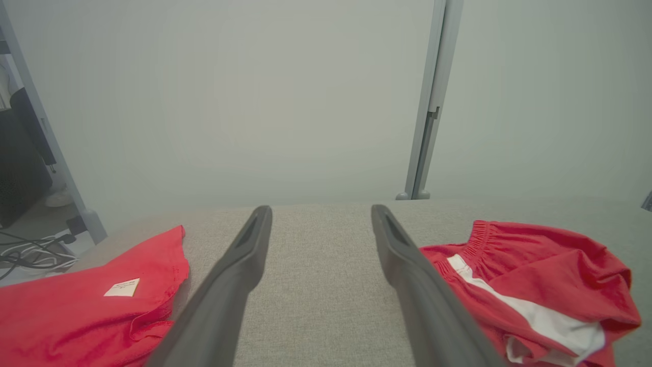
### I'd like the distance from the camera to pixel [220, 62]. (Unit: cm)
It's roughly 59.9 cm from the lens.

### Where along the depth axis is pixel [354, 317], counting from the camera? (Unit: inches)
Approximately 10.0 in.

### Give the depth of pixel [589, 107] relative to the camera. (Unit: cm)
Roughly 73.9 cm.

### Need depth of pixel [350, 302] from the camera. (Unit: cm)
Looks like 27.2 cm.

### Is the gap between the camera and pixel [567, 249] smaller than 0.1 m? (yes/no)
no

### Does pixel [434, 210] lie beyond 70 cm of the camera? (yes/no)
no

